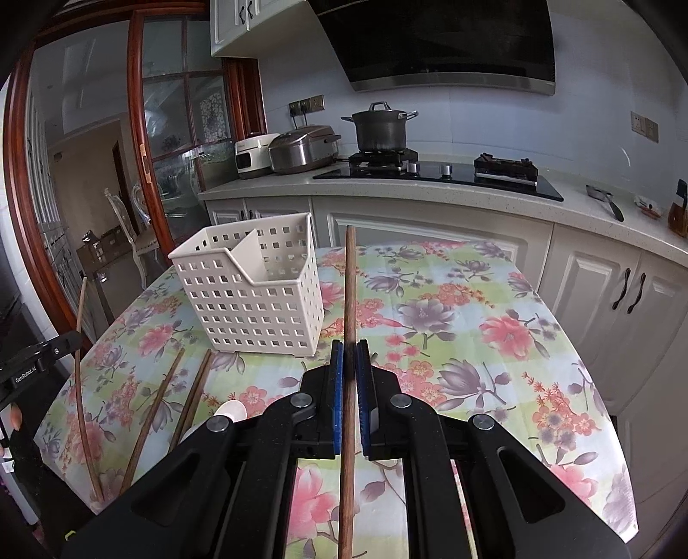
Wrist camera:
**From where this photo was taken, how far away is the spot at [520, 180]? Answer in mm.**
637 mm

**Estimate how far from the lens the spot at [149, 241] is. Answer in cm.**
205.3 cm

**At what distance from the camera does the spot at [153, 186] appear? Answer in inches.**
41.8 in

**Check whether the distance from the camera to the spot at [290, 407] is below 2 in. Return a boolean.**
False

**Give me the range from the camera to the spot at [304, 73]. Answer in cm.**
115.1 cm

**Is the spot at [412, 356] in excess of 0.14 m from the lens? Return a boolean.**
True

